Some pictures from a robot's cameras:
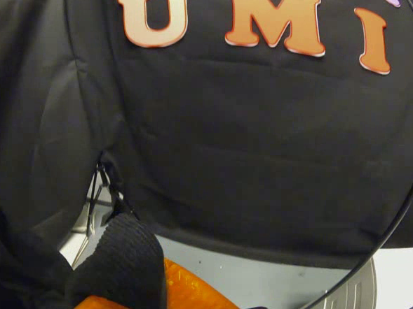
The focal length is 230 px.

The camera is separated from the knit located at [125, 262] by 9.5 cm.
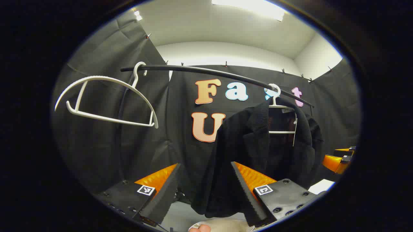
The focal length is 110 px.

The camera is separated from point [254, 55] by 123.9 cm.
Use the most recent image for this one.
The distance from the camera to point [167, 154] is 90.3 cm.
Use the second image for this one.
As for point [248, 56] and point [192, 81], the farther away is point [248, 56].
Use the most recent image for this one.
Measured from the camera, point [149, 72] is 70.0 cm away.
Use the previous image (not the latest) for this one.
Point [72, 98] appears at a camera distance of 87.3 cm.
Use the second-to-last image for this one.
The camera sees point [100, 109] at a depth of 99.9 cm.
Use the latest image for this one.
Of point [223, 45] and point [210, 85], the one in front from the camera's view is point [210, 85].
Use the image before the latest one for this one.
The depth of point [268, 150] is 90.9 cm.
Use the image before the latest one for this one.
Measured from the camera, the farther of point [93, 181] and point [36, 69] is point [93, 181].
